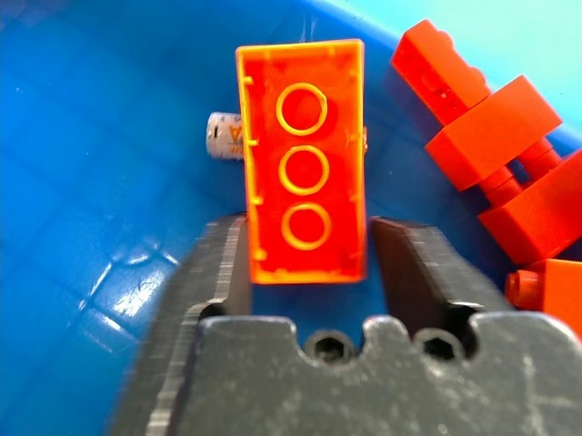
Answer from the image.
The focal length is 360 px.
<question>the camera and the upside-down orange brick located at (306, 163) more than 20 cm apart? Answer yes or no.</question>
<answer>no</answer>
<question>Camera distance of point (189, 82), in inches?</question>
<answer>around 4.7 in</answer>
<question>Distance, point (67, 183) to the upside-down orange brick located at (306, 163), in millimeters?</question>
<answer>around 78 mm</answer>
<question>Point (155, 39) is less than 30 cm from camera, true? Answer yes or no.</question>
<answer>yes</answer>
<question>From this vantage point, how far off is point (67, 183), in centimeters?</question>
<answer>around 11.4 cm</answer>
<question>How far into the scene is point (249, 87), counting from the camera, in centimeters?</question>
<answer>around 9.3 cm</answer>
